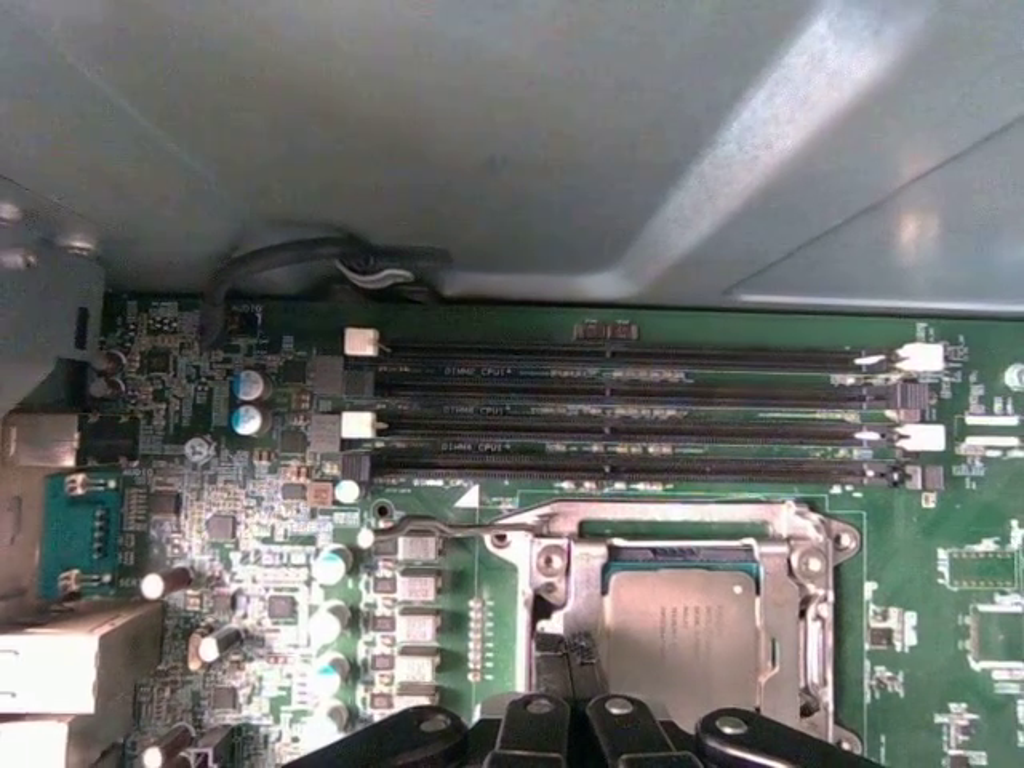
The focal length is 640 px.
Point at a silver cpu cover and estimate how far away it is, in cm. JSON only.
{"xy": [709, 616], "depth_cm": 16.4}
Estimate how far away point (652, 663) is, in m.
0.163
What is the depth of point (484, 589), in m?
0.170
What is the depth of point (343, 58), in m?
0.071
